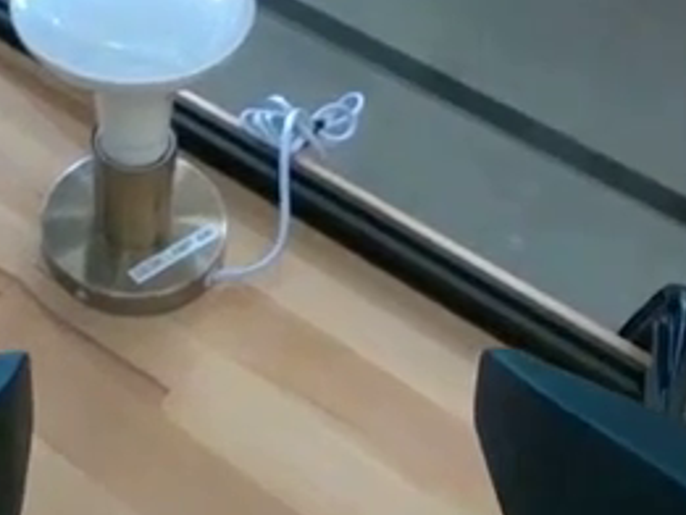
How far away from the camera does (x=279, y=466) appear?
1.294 feet

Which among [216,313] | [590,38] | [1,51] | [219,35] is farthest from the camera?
[590,38]

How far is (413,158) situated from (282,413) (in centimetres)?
135.7

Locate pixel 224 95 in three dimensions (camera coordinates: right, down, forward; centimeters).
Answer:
(-24.3, -33.0, 173.1)

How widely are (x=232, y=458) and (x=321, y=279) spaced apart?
0.113 m

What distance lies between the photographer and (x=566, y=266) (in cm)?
163.9

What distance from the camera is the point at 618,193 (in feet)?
5.820

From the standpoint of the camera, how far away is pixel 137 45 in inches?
11.90

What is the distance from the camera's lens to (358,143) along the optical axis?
172.7 centimetres

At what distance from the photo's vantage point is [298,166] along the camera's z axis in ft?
1.571

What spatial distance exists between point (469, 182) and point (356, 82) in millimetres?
324

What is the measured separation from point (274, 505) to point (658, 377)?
19.2cm

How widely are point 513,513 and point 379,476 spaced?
0.306m

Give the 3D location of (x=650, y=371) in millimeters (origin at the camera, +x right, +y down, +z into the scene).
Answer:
(144, 54, 440)

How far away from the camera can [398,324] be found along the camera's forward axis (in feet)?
1.486

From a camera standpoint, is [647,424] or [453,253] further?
[453,253]

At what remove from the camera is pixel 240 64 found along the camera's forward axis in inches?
70.56

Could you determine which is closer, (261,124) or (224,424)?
(224,424)

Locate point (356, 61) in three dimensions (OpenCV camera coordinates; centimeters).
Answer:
(2.2, -41.9, 186.2)

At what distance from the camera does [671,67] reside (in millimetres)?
2035

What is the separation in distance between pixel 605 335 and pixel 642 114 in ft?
5.170

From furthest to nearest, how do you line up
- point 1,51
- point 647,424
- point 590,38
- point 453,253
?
1. point 590,38
2. point 1,51
3. point 453,253
4. point 647,424

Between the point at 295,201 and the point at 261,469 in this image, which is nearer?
the point at 261,469
